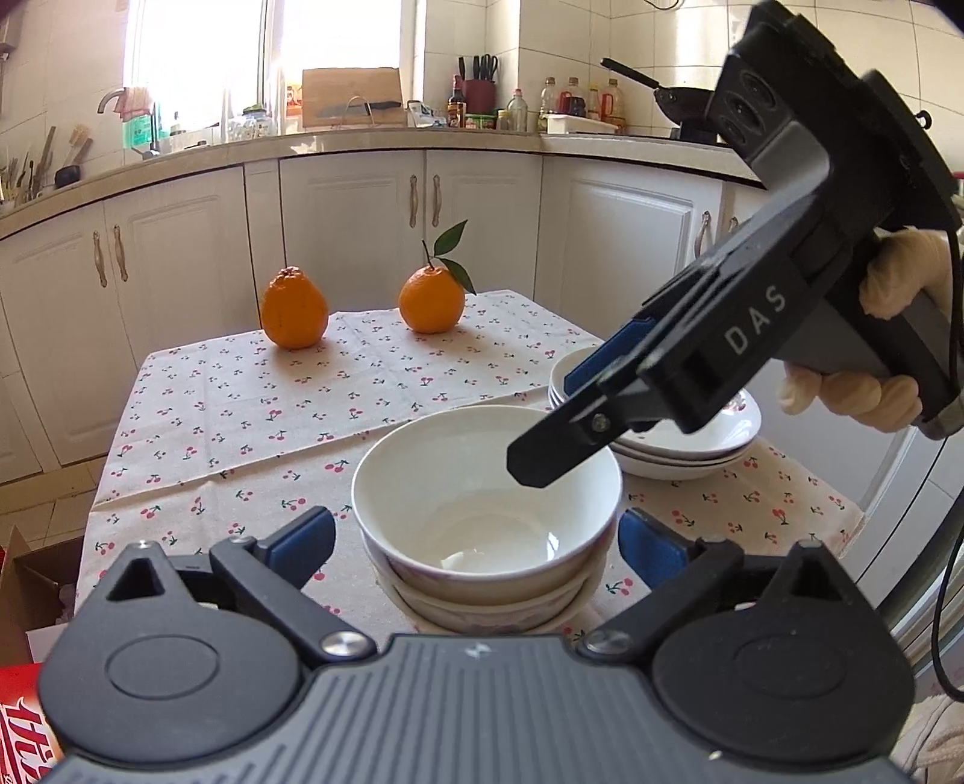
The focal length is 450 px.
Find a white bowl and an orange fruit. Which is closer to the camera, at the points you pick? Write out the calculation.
White bowl: at (437, 499), depth: about 21.1 cm
Orange fruit: at (433, 298), depth: about 51.2 cm
Compare the depths: 21.1 < 51.2
Closer to the camera: white bowl
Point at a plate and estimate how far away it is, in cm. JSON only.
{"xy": [734, 426], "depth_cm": 32.9}
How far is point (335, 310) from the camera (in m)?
1.137
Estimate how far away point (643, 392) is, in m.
0.102
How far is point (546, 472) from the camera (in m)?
0.137
